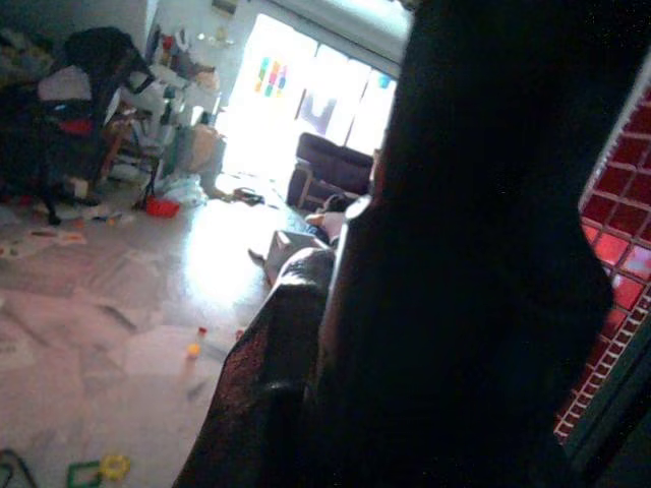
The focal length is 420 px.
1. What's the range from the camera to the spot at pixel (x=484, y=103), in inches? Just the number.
1.8
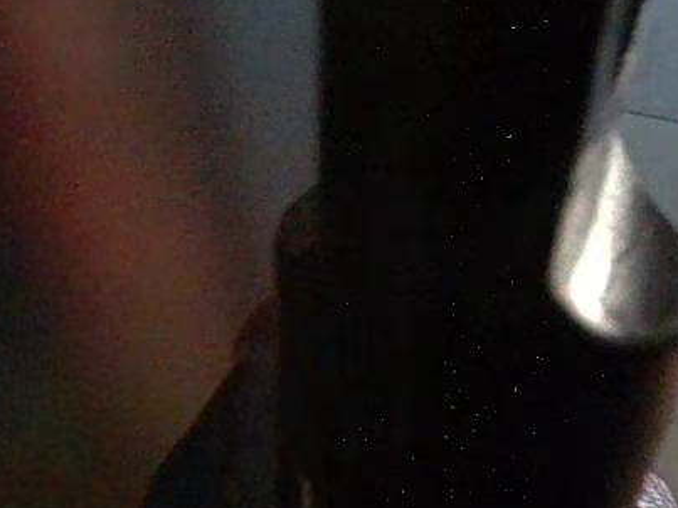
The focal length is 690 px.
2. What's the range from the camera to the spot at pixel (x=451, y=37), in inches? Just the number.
2.2
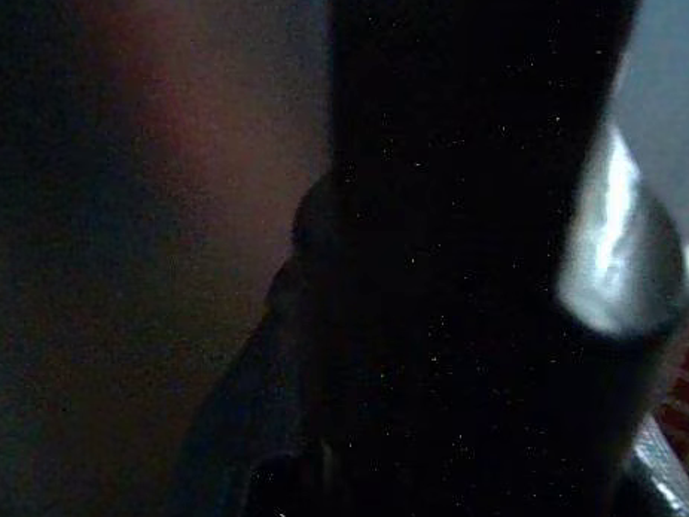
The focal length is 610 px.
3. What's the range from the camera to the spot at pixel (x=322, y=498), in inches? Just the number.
2.4
